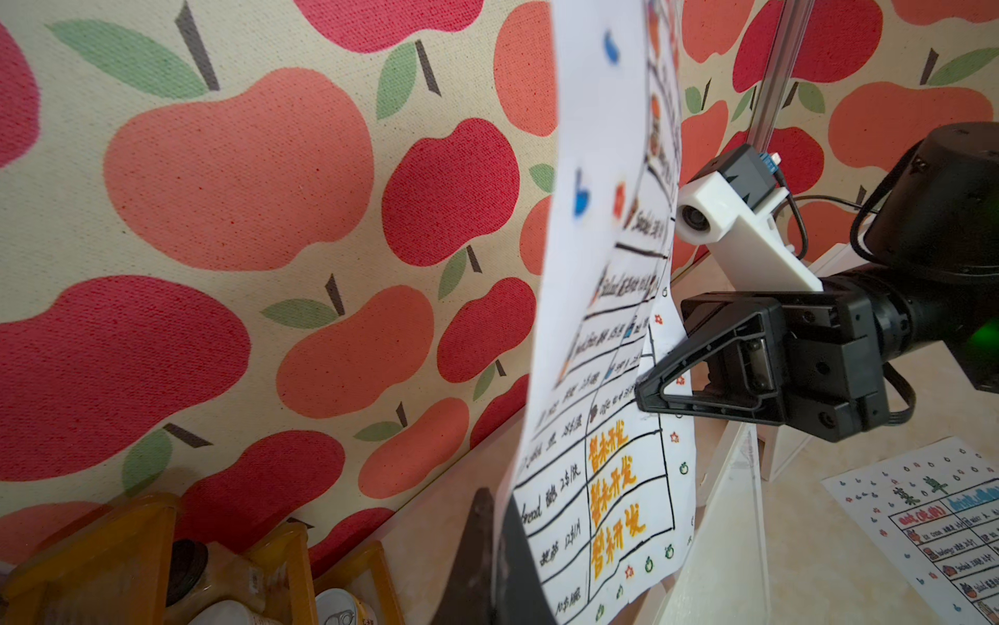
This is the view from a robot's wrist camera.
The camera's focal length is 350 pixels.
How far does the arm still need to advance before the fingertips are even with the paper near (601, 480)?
Looks like 5.5 centimetres.
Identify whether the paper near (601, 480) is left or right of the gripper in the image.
The answer is right.
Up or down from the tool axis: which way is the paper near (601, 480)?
It's down in the gripper's frame.
